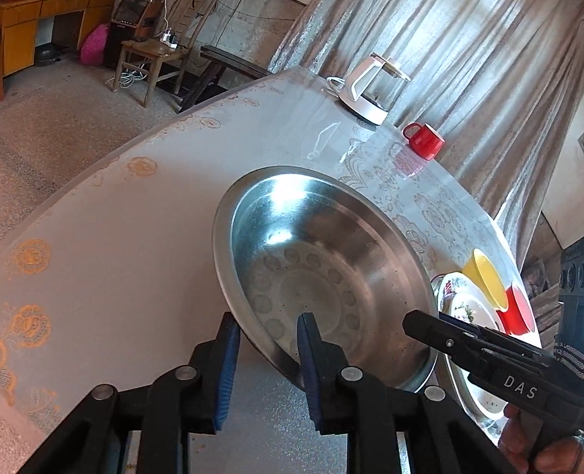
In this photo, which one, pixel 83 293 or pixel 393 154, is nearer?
pixel 83 293

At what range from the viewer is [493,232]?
2.527 feet

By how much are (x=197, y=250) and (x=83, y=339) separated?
0.098 m

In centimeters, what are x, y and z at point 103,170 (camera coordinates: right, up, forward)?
(-15.0, 5.5, 18.0)

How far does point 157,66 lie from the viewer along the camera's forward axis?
4.705 feet

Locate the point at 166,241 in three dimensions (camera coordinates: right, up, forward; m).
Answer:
(-0.085, -0.003, 0.175)

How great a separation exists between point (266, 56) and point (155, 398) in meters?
2.134

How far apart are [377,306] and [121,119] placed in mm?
1823

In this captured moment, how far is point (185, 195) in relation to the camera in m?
0.208

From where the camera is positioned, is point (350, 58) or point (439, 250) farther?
point (350, 58)

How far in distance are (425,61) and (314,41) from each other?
0.747 m

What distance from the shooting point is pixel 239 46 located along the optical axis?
5.560ft

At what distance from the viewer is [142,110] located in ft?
5.067

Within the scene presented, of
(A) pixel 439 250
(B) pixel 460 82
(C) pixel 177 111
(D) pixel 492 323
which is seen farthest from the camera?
(C) pixel 177 111

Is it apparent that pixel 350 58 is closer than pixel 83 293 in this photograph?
No

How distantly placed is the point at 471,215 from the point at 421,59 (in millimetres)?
1338

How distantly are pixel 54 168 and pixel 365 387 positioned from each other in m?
1.527

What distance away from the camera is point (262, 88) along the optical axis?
17.85 inches

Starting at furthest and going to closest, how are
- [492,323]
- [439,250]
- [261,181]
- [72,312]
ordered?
[439,250], [492,323], [261,181], [72,312]

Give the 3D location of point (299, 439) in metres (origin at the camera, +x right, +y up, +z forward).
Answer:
(0.008, -0.121, 0.135)

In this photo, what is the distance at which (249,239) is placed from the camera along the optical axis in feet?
0.610

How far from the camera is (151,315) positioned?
14.0cm

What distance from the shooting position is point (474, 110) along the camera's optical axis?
1463 mm
